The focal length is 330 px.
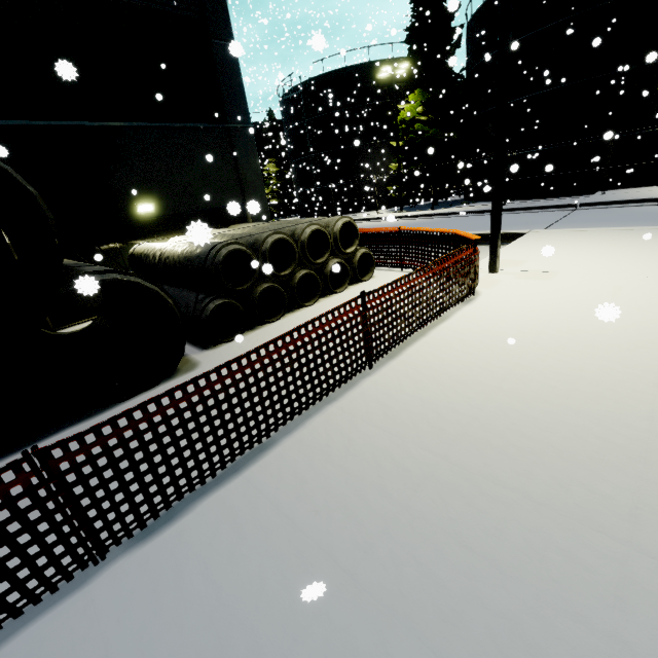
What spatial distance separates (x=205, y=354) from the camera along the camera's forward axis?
6.22 meters

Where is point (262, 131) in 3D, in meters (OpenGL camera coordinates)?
(-8.90, 26.56, -44.16)

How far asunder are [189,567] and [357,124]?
35.1m

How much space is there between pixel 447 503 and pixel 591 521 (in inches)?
36.3

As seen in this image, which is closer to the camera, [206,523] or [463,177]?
[206,523]

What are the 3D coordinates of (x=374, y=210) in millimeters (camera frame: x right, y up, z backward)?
(4628, 12012, -33281)

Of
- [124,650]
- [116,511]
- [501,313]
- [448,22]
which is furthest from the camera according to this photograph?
[448,22]

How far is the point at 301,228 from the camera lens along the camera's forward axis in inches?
299

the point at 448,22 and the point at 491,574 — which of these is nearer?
the point at 491,574

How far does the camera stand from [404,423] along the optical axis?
135 inches

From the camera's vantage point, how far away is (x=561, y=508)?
2361mm

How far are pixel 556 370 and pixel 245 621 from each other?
12.9 ft

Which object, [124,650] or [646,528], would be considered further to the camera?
[646,528]

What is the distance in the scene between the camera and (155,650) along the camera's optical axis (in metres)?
1.93

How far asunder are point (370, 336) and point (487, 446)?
1913 mm

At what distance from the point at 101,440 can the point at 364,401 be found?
255 centimetres

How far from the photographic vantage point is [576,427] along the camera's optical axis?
303cm

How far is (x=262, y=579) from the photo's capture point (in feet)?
7.26

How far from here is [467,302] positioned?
6.27 meters

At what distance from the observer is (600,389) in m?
3.46

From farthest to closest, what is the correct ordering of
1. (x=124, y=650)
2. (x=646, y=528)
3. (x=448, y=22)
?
1. (x=448, y=22)
2. (x=646, y=528)
3. (x=124, y=650)

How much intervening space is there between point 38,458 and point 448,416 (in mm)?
3382

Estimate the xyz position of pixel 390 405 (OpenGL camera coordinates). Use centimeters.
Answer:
(69, -87, -373)
